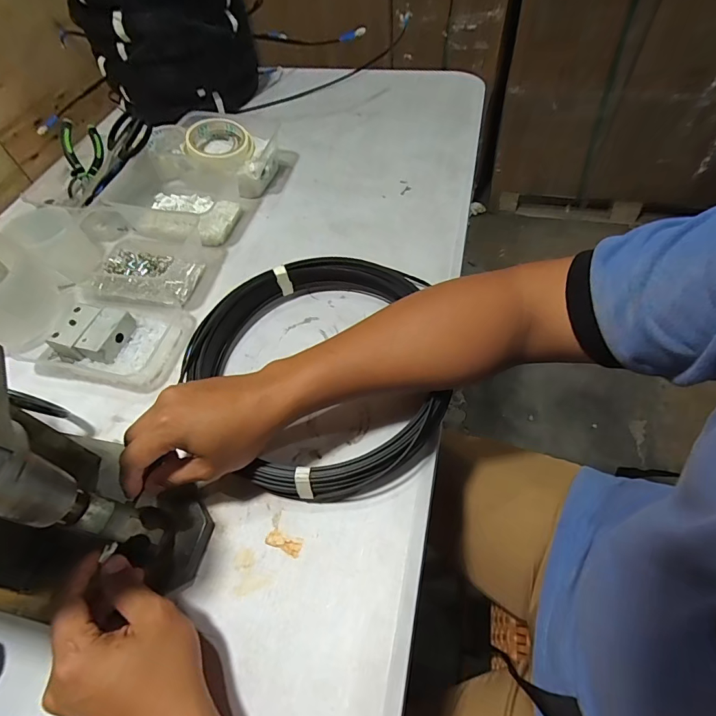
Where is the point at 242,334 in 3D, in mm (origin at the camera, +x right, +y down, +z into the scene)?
(-143, -29, 504)

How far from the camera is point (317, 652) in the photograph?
31.4 centimetres

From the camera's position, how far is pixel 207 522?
1.231ft

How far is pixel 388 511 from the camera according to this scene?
0.37 m

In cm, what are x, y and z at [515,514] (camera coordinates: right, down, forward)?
(18.6, 18.5, 48.0)

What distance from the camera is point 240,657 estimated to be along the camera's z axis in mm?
318

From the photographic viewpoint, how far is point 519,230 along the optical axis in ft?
5.27

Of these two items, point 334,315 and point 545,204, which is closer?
point 334,315

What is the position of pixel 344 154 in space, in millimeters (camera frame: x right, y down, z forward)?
(-23, -355, 711)

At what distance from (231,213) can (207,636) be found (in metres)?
0.53

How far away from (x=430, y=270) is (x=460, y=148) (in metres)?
0.26

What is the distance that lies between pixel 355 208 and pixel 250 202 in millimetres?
171

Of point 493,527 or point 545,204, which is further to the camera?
point 545,204

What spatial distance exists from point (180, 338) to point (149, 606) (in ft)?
1.00

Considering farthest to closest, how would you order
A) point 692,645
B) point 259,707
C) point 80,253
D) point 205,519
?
point 80,253, point 205,519, point 259,707, point 692,645

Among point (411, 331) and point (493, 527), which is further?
point (493, 527)

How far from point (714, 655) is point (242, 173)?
0.68m

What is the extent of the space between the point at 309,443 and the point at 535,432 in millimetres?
942

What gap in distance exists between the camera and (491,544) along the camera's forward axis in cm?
48.4

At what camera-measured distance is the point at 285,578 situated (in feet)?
1.14

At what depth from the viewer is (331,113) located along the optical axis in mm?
778

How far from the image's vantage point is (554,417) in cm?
114.5

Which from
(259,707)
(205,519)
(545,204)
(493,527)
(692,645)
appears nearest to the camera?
(692,645)
